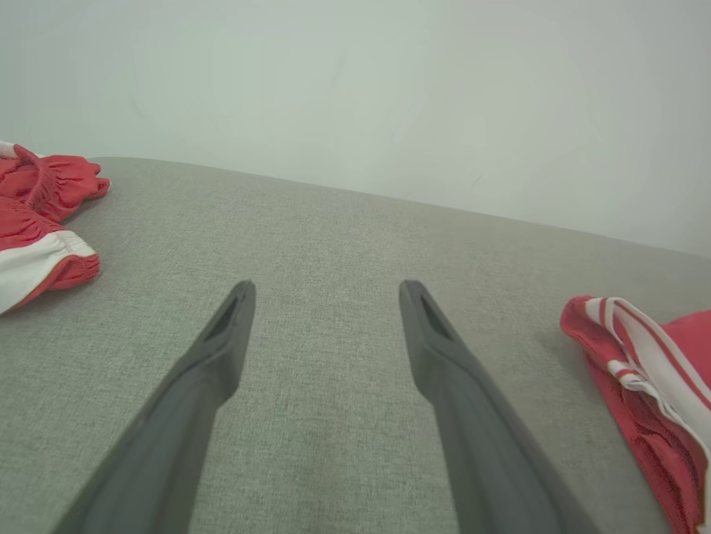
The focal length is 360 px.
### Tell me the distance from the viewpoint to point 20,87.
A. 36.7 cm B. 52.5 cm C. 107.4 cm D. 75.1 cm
B

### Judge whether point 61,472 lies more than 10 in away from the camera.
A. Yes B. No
B

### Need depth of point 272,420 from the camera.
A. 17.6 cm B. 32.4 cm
A

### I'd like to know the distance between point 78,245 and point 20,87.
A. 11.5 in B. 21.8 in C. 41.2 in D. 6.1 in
B

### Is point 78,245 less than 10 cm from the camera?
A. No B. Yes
A

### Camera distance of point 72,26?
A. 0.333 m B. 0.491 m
B

